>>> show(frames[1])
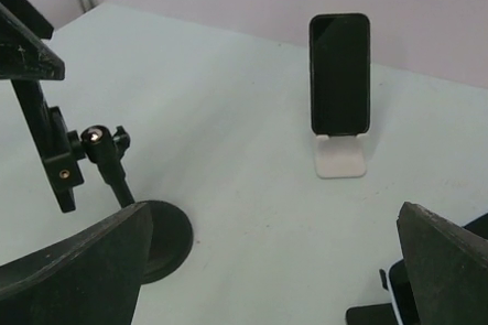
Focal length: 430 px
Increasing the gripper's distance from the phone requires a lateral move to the left.
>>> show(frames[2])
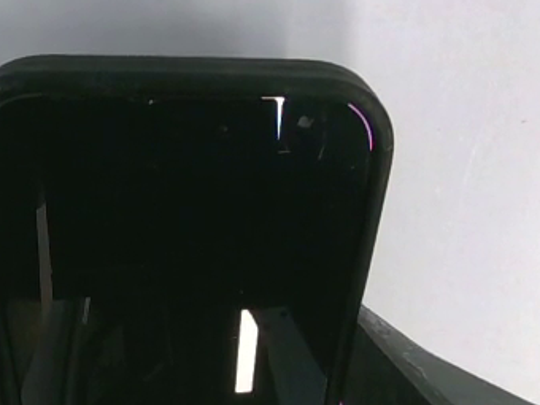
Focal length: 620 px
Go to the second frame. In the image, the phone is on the left.
